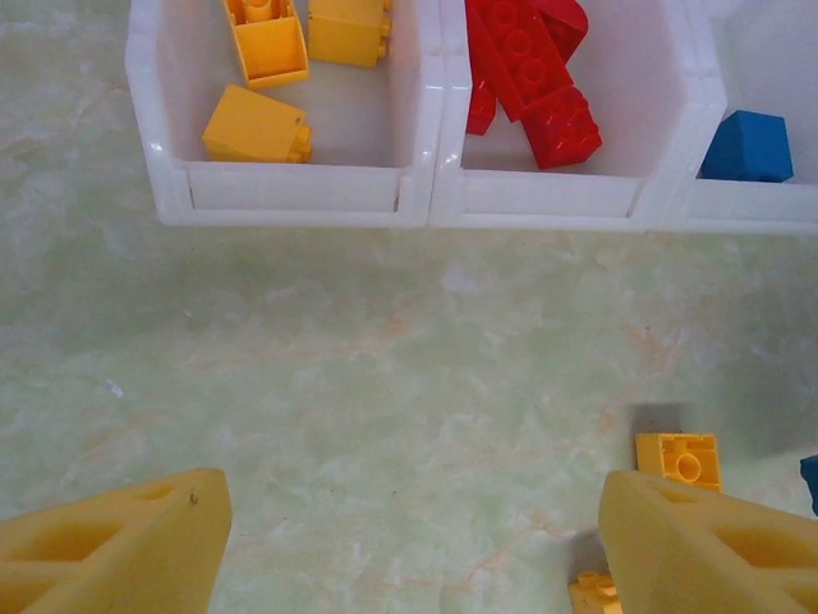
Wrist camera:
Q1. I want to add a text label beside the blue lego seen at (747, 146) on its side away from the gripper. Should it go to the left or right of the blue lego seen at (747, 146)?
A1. right

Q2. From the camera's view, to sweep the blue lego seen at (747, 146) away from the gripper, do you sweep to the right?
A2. yes

